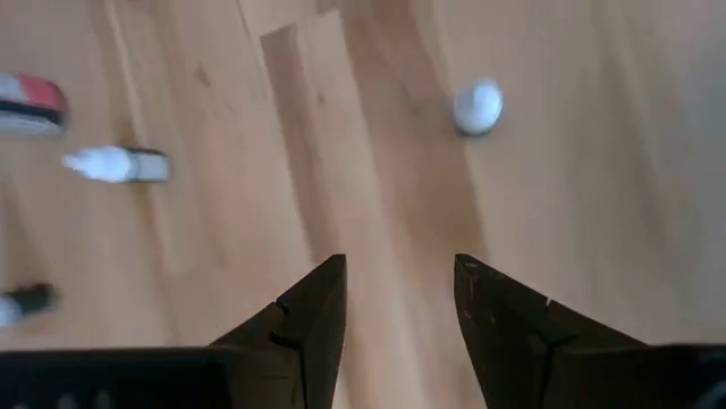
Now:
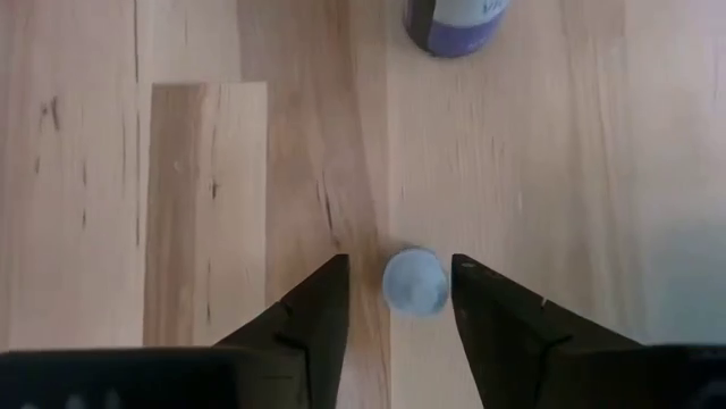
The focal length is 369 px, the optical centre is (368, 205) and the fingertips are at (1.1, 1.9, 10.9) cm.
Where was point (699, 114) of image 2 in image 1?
out of view
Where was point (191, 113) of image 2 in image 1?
[290, 47]
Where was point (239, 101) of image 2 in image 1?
[322, 29]
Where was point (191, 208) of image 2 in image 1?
[308, 117]
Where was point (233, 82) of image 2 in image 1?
[313, 15]
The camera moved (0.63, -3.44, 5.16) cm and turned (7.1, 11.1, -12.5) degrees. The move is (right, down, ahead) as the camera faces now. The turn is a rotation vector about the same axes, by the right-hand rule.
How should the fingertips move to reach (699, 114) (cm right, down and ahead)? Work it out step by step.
In image 1: out of view, so can't triangulate
Estimated depth: about 13.4 cm
Right of the camera: about 12.2 cm
Down from the camera: about -3.4 cm
Offset = (right, down, depth) - fingertips = (12.2, -3.4, 13.4) - (1.1, 1.9, 10.9) = (11.1, -5.3, 2.5) cm
Between the fingers? no
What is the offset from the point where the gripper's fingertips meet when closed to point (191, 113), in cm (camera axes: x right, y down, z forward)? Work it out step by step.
In image 1: (290, 47)
Lens distortion: small
Corrected for the turn = (290, 47) rotated by (-7.1, -11.1, 12.5) degrees = (250, 71)
Parallax in x = 250 - 191 = 59 px
Pixels from centre = 250 - 368 = -118 px
Depth = (focal length * move right - pixels from centre * move ahead) / parallax = (369 * 0.63 - (-118) * 5.16) / 59 = (232.47 - (-608.88)) / 59 = 841.35 / 59 = 14.3 cm
Right of the camera = (x - centre x) * depth / focal length = (191 - 368) * 14.3 / 369 = -6.9 cm
Down from the camera = (y - centre y) * depth / focal length = (113 - 205) * 14.3 / 369 = -3.6 cm
Offset = (right, down, depth) - fingertips = (-6.9, -3.6, 14.3) - (1.1, 1.9, 10.9) = (-8.0, -5.5, 3.4) cm
Between the fingers? no
